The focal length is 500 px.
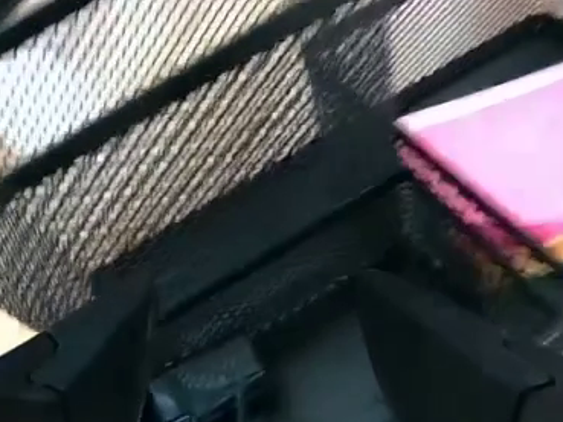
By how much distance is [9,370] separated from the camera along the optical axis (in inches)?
2.33

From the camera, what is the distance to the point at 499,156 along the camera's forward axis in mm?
158

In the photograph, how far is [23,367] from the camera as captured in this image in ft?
0.196

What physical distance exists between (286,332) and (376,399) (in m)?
0.032

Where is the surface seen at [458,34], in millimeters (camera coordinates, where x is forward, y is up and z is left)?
(198, 68, -67)

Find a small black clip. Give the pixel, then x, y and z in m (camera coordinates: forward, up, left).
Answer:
[199,402], at (0.140, -0.055, 0.024)

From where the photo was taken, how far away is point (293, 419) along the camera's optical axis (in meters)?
0.138

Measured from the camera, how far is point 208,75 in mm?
99

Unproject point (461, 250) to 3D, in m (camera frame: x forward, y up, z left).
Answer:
(0.142, -0.011, -0.048)

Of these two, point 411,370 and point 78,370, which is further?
point 411,370

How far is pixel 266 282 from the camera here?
5.78 inches

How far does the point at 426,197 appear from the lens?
14.8 cm

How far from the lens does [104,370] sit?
70 mm

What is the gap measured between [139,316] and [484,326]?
5.7cm

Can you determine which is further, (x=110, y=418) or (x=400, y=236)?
(x=400, y=236)

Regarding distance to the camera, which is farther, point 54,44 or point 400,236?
point 400,236

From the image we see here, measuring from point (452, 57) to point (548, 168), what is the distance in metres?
0.069

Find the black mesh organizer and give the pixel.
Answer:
(183, 159)
